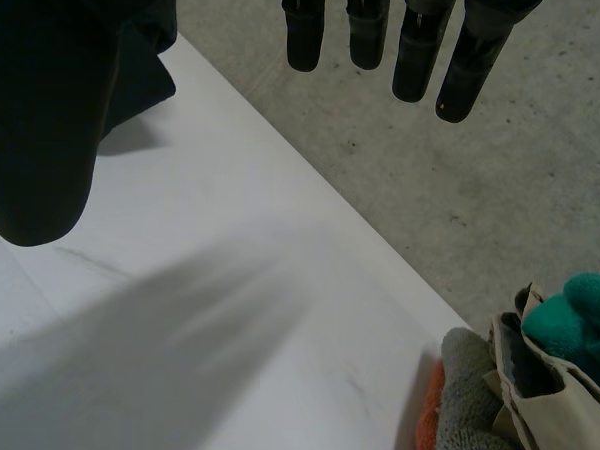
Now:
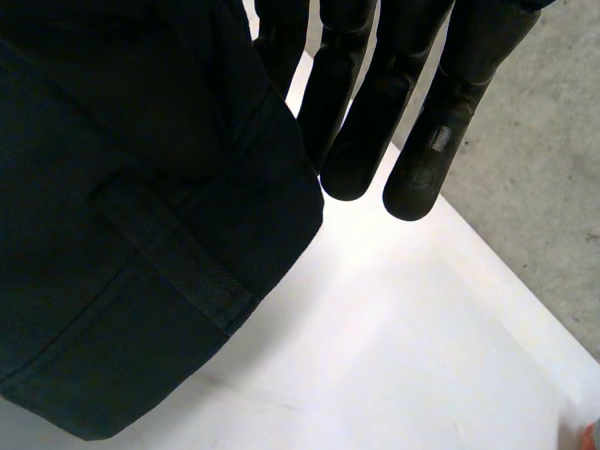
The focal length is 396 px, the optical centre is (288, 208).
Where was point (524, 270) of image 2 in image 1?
[407, 251]
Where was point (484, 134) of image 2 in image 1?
[366, 136]
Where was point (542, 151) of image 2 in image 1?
[411, 148]
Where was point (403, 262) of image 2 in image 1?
[292, 226]
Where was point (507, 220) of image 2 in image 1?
[390, 209]
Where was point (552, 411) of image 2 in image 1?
[418, 345]
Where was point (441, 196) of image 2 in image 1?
[336, 191]
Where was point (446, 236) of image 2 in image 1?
[336, 218]
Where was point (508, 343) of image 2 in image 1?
[385, 296]
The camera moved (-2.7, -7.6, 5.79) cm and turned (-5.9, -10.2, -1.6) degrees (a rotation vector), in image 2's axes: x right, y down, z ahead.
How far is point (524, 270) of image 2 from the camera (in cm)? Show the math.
Match in image 1: (407, 251)
Lens distortion: small
With the camera's turn undone = (407, 251) rotated by (5.9, 10.2, 1.6) degrees = (487, 216)
Shift in y = 216 - 270 = -54 px
Pixels from centre = 216 - 208 = 8 px
Depth = (focal length × move down - pixels from centre × move ahead) / shift = (396 × (-7.6) - 8 × 5.79) / (-54) = (-3009.6 - 46.32) / (-54) = -3055.92 / (-54) = 56.6 cm
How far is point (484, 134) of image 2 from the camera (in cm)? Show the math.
Match in image 1: (366, 136)
Lens distortion: small
With the camera's turn undone = (366, 136) rotated by (5.9, 10.2, 1.6) degrees = (449, 91)
Shift in y = 91 - 134 = -43 px
Pixels from centre = 91 - 208 = -117 px
Depth = (focal length × move down - pixels from centre × move ahead) / shift = (396 × (-7.6) - (-117) × 5.79) / (-43) = (-3009.6 - (-677.43)) / (-43) = -2332.17 / (-43) = 54.2 cm
